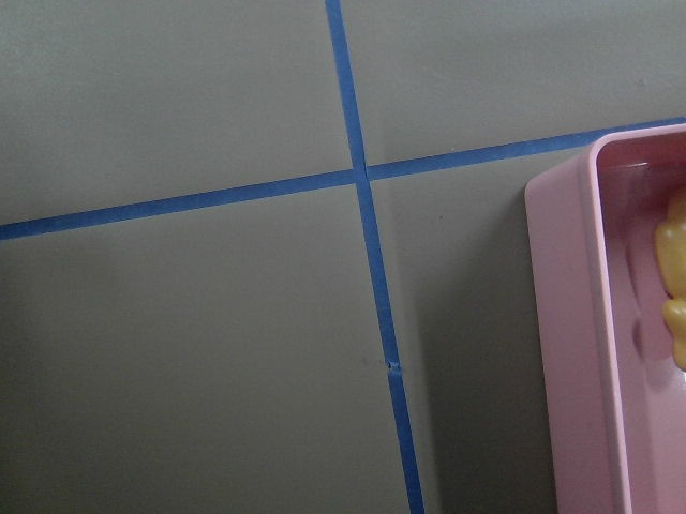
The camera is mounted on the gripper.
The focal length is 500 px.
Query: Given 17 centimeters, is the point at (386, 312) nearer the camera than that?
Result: no
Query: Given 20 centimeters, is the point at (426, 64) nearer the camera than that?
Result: no
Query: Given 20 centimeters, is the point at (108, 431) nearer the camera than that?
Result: no
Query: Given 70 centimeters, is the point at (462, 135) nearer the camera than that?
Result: yes
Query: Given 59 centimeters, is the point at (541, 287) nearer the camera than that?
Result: yes
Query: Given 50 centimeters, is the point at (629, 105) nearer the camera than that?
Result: yes
